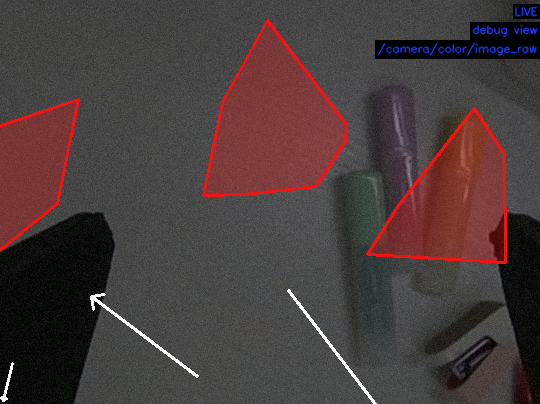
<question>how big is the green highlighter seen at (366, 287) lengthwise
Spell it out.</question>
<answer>twelve centimetres</answer>
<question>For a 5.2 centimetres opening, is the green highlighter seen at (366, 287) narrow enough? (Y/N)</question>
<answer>Y</answer>
